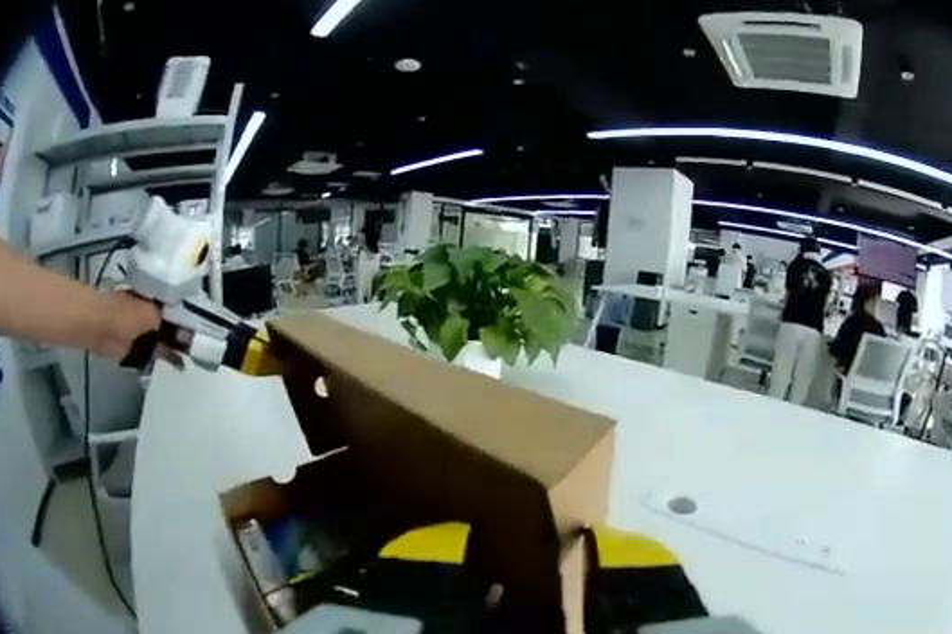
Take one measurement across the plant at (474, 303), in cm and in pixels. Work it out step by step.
Physical size ≈ 37.2 cm
Edge pixels: (374, 295), (573, 312)
Size in pixels = √((573 - 374)² + (312 - 295)²) = 200 px
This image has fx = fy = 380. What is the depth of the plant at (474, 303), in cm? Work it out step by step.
Depth = focal length · physical size / size in pixels = 380 · 37.2 / 200 = 70.7 cm
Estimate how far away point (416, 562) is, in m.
0.079
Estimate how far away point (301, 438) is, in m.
0.513
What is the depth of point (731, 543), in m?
0.357
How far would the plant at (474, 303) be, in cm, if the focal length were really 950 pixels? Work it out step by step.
Depth = focal length · physical size / size in pixels = 950 · 37.2 / 200 = 176.7 cm
